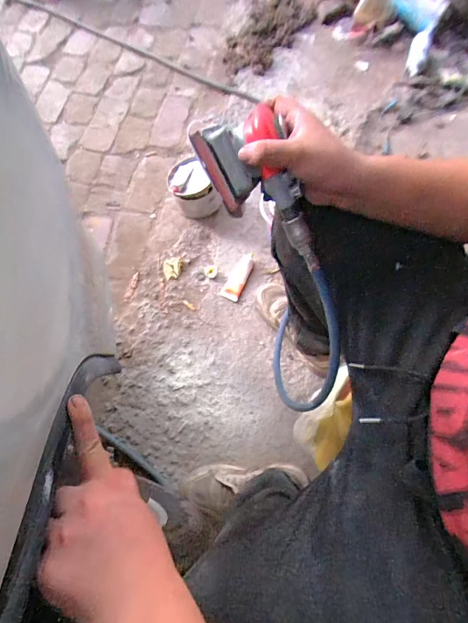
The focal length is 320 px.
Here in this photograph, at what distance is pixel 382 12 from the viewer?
1129 millimetres

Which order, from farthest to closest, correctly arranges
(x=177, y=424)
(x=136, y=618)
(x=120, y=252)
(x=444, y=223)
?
(x=120, y=252) > (x=177, y=424) > (x=444, y=223) > (x=136, y=618)

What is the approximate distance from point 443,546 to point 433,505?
34mm

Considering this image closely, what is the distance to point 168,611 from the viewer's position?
24.1 cm

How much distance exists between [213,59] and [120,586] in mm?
1780

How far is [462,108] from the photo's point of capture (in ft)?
3.63

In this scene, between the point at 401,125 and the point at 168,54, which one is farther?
the point at 168,54

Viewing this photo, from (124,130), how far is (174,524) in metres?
1.21

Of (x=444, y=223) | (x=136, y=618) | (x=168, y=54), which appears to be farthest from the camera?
(x=168, y=54)

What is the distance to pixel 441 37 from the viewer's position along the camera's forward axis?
1106 mm

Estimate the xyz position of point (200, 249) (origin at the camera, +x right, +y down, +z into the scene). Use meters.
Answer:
(-0.101, -0.188, 0.971)

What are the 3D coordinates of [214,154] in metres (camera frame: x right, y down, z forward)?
(-0.022, -0.177, 0.361)

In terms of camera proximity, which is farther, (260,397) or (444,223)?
(260,397)

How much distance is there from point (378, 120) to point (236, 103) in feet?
1.62

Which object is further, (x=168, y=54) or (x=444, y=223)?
(x=168, y=54)

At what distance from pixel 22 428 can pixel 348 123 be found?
1.27m

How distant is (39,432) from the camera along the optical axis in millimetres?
239

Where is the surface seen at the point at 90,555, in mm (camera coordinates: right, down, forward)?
(-109, 185, 243)

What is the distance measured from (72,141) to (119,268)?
548 mm

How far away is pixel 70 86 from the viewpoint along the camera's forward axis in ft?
4.08

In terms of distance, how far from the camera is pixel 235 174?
1.217 ft

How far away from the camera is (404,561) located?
316 mm

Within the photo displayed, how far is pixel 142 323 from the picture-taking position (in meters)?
0.90
